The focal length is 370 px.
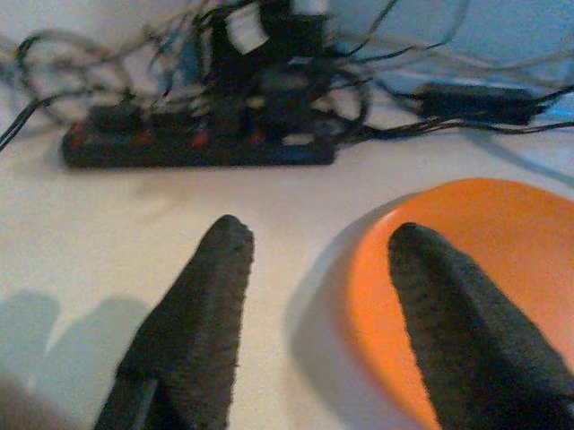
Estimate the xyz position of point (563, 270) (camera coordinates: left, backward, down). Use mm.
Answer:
(-173, -225, 31)

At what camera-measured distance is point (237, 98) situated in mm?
322

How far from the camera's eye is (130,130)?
32.0 cm

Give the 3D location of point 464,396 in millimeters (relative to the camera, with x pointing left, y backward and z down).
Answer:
(-31, -64, 31)

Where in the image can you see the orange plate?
(501, 250)

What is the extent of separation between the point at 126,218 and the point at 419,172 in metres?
0.258

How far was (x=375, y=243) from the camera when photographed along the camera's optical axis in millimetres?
223

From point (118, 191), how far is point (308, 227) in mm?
159

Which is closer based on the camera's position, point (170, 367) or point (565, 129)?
point (170, 367)

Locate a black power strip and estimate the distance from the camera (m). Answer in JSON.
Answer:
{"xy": [198, 142], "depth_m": 0.319}

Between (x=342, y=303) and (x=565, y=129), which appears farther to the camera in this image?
(x=565, y=129)

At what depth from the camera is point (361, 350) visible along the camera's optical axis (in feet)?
0.593

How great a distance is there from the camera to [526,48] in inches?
16.76

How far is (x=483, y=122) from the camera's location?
0.433 meters

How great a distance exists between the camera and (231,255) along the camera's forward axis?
0.084 m

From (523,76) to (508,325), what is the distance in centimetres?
49.6

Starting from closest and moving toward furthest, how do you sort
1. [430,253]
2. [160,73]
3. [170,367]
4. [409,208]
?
[170,367]
[430,253]
[409,208]
[160,73]

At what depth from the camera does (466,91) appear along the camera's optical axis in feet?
1.456

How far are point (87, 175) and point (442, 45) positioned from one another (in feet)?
1.453
